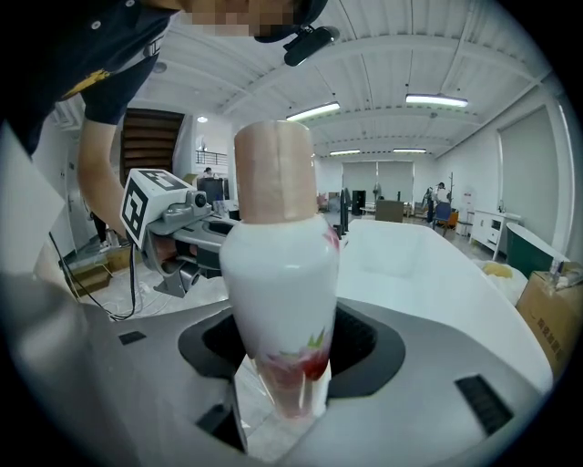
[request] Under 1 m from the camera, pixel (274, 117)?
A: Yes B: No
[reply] B
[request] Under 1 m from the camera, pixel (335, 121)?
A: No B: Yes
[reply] A
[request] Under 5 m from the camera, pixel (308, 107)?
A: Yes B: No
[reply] A
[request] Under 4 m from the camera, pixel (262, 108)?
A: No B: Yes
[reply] B
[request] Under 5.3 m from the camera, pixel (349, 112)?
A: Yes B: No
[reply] A
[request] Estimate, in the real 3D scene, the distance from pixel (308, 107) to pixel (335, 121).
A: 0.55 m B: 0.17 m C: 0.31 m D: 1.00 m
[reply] D
